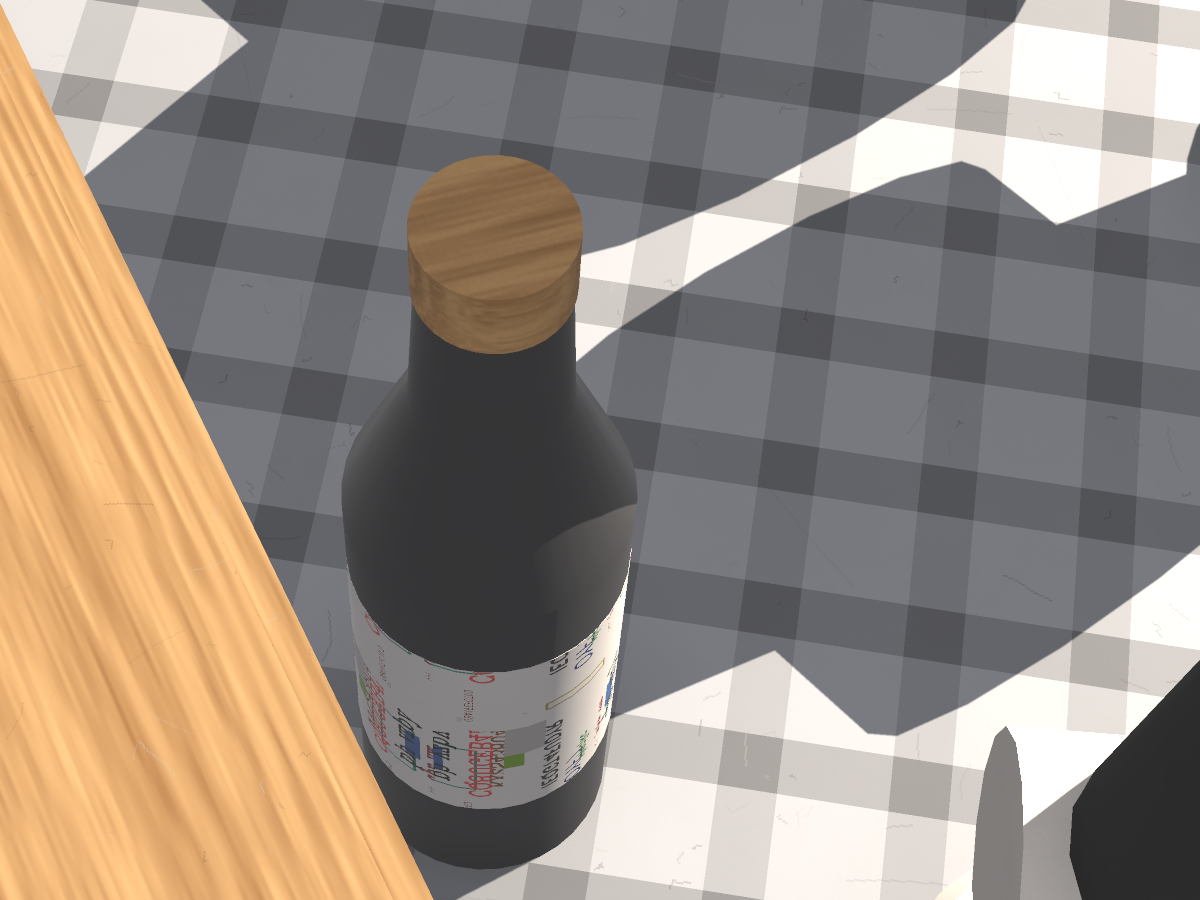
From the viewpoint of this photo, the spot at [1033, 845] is 46.9 cm away.
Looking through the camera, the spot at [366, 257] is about 69.6 cm away.
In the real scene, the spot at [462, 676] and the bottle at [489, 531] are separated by 5.0 cm, point to point.
